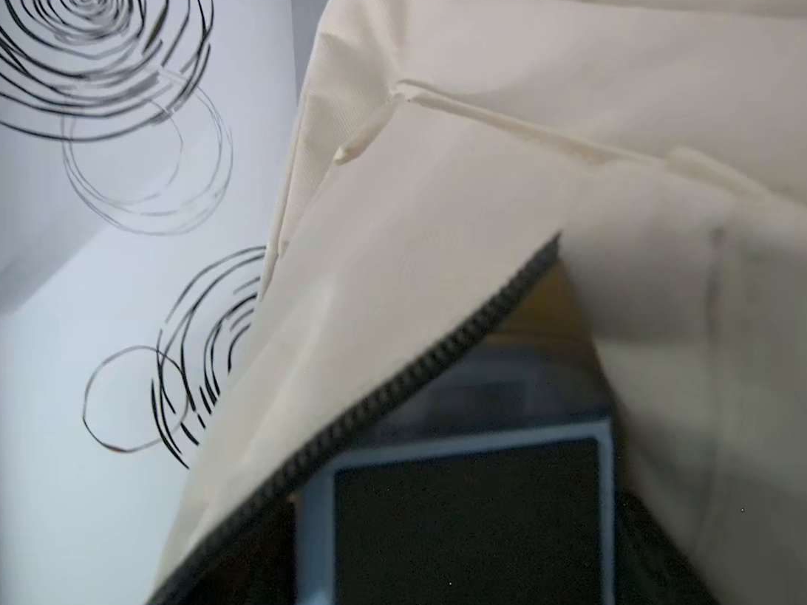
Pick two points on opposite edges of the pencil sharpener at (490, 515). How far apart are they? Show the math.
Actual size: about 4.5 cm
Endpoints: (295, 515), (614, 515)
Size in pixels = 614 - 295 = 319 px
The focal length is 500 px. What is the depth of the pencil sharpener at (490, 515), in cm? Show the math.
Depth = focal length * actual size / size in pixels = 500 * 4.5 / 319 = 7.1 cm
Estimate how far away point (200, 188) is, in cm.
66.5
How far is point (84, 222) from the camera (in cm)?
61.0
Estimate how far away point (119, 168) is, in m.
0.627
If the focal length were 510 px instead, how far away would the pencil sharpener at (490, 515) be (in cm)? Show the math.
Depth = focal length * actual size / size in pixels = 510 * 4.5 / 319 = 7.2 cm
